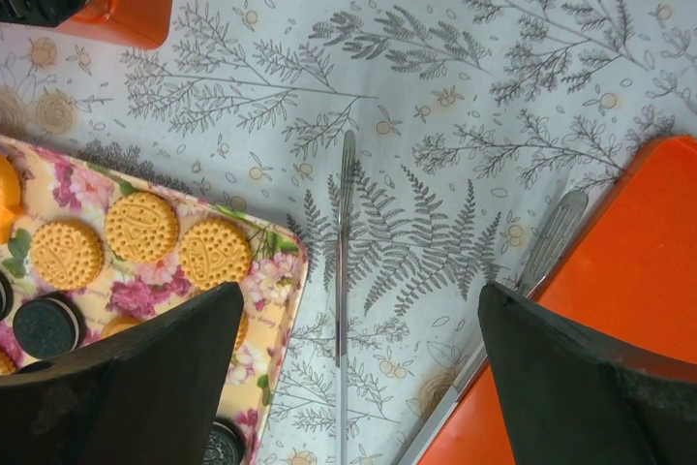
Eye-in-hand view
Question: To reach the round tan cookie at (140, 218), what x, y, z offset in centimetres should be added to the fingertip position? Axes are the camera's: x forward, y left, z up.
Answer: (12.4, 14.3, 3.1)

